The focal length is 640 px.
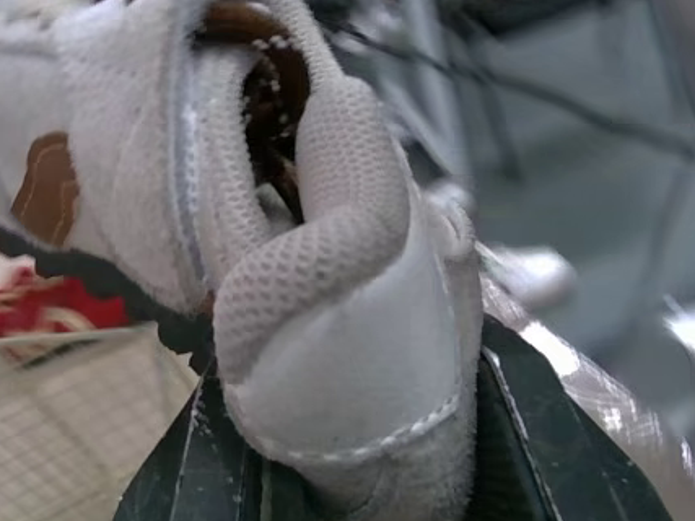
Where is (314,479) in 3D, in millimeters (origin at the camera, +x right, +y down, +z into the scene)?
(-3, 22, 61)

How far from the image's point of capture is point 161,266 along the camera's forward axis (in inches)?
2.86

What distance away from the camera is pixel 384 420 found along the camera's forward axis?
2.36 inches

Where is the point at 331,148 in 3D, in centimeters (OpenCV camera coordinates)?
(-0.2, -1.1, 6.5)

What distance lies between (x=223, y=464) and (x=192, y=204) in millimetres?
27

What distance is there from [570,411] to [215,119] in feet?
0.156

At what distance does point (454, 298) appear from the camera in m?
0.069

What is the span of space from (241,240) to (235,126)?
1.2 centimetres

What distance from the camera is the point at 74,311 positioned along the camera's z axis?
428 millimetres

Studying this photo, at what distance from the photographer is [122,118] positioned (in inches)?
2.88

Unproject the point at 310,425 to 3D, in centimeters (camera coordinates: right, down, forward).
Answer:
(-0.3, 1.5, 5.9)

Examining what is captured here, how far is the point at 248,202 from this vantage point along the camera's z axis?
67mm

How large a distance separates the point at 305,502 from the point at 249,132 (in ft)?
0.131

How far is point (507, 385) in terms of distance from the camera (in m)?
0.068

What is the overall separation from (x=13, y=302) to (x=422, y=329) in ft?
1.426

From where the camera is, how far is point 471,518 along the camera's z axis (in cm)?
7.0

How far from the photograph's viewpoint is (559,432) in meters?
0.063
